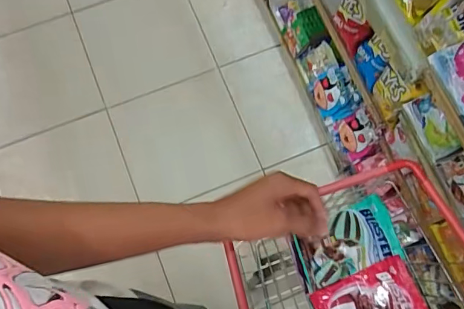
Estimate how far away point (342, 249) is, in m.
0.852
